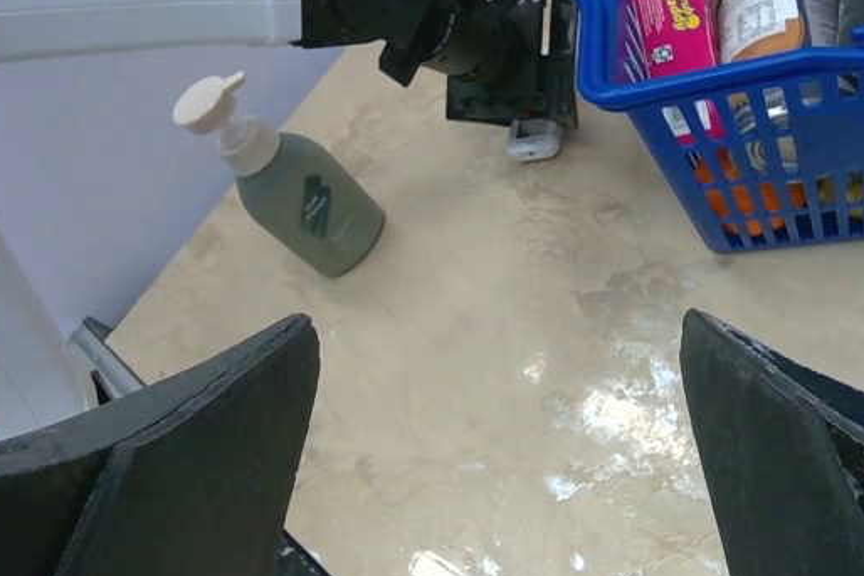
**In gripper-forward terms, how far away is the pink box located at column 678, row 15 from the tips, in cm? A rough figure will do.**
I'd say 27 cm.

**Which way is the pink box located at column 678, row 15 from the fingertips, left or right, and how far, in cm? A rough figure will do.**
Estimate: 10 cm right.

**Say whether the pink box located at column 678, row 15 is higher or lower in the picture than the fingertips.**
In the picture, the pink box located at column 678, row 15 appears higher than the fingertips.

